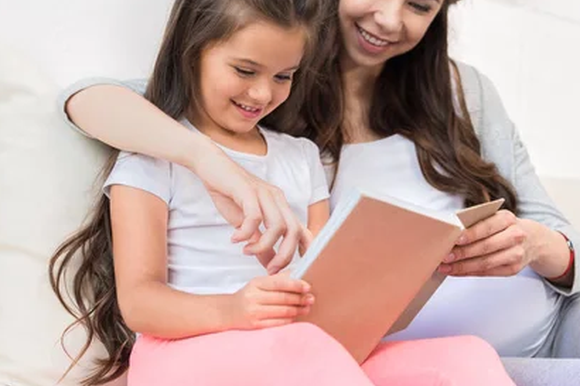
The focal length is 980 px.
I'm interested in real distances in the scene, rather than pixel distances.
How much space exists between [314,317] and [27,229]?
41 centimetres

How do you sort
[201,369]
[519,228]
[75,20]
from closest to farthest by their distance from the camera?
1. [201,369]
2. [519,228]
3. [75,20]

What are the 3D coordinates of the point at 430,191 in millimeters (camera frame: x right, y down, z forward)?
(224, -2, 1553)

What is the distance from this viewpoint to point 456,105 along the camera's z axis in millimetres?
1644

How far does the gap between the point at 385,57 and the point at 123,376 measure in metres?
0.64

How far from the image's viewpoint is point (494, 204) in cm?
112

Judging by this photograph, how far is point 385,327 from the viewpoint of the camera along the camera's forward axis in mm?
1134

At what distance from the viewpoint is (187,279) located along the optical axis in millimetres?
1266

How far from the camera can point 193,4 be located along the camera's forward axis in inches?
52.5

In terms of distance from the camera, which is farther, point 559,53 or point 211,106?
point 559,53

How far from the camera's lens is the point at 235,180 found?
44.4 inches

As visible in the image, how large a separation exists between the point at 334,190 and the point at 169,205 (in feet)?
1.07

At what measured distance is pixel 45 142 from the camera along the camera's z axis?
1305 millimetres

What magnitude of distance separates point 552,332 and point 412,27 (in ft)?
1.67

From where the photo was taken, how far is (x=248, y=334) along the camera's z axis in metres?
1.04

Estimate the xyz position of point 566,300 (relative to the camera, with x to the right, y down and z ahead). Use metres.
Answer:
(0.42, 0.16, 1.48)

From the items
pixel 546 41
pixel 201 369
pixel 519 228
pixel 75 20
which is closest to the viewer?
pixel 201 369

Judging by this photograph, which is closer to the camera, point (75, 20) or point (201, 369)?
point (201, 369)

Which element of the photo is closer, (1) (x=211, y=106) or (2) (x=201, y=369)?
(2) (x=201, y=369)

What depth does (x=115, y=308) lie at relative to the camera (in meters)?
1.29

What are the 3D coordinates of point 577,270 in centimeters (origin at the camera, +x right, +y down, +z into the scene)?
(42, 11, 143)

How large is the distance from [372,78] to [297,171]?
0.31 m

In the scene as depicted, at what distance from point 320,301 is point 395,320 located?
0.13 meters
